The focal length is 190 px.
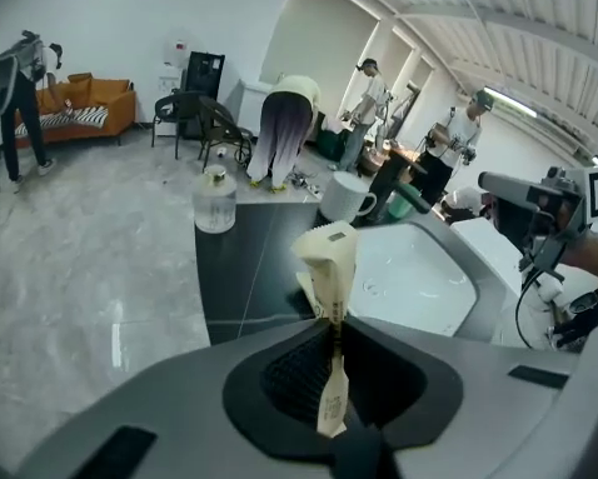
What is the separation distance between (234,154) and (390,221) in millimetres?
2116

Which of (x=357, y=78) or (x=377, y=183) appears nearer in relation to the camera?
(x=377, y=183)

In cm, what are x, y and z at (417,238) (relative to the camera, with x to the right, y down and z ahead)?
(33.9, 0.0, 47.8)

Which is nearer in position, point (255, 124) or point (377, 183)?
point (377, 183)

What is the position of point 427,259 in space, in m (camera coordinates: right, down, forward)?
(0.334, 0.058, 0.426)

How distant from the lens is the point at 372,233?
0.416 meters

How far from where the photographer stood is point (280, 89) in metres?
1.060

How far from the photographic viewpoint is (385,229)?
0.446 m

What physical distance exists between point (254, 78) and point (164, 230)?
2.290 metres

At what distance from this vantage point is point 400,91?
2782 mm

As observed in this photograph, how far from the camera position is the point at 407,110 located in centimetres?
326.2

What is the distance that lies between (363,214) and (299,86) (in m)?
1.177

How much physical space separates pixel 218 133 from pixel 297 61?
1.873 meters

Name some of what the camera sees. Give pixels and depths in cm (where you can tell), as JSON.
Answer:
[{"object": "white mug", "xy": [345, 198], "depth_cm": 34.3}, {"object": "small glass jar", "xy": [215, 200]}, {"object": "flat cream-coloured packet", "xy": [327, 257]}]

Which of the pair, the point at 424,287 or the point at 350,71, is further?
the point at 350,71

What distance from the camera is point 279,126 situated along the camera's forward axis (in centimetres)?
126.9

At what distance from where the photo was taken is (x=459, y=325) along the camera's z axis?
0.955 ft

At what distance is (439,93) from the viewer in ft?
9.500
